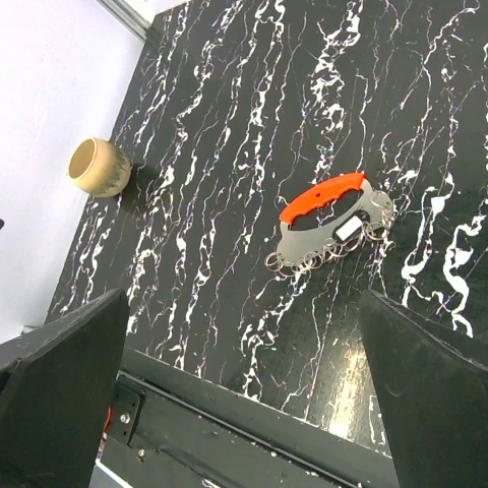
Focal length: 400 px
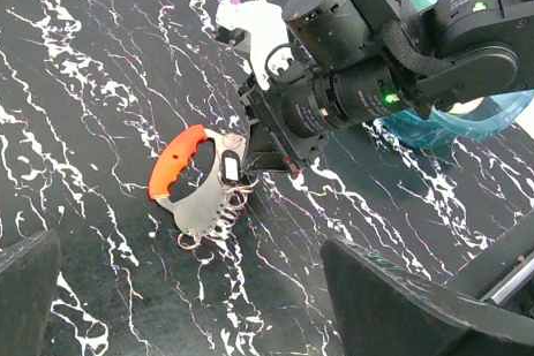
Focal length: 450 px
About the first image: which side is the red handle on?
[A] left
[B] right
[B]
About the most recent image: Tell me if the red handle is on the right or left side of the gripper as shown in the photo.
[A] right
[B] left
[B]
